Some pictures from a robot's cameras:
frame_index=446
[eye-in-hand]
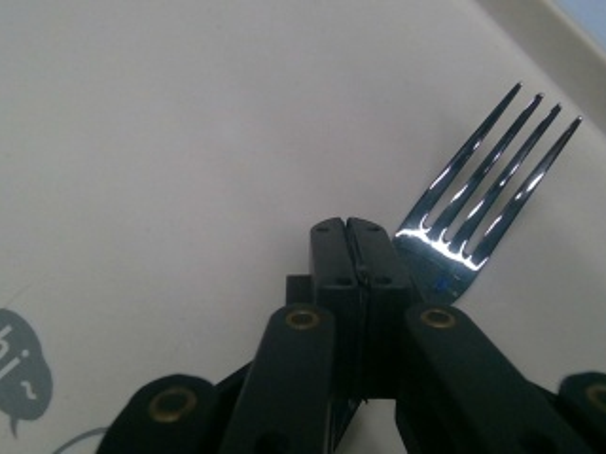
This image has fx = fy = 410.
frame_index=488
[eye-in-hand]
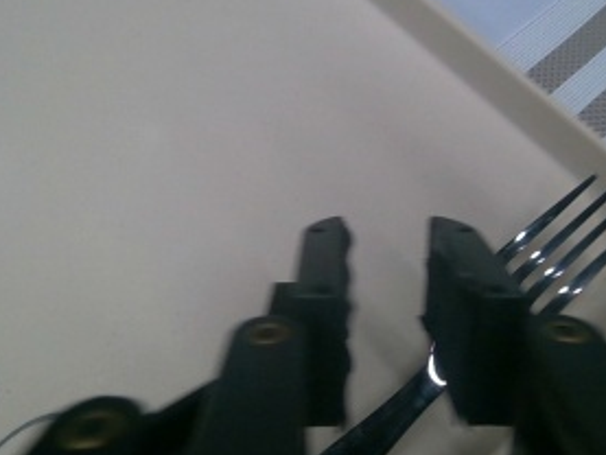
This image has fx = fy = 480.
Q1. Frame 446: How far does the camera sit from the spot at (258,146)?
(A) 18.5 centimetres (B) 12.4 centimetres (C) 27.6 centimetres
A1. (B)

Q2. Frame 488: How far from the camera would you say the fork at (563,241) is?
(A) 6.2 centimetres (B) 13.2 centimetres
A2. (B)

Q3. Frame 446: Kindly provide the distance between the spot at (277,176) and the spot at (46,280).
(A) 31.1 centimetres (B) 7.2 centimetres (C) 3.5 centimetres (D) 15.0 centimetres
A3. (B)

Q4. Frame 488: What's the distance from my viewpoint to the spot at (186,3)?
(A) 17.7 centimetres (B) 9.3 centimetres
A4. (A)

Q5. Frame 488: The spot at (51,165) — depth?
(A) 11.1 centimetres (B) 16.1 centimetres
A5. (B)

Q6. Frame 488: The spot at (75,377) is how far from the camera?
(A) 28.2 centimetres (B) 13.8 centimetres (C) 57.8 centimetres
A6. (B)

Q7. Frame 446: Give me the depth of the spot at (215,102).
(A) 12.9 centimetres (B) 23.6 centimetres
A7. (A)

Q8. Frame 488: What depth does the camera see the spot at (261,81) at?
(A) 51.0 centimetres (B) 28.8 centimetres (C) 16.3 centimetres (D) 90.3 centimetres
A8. (C)

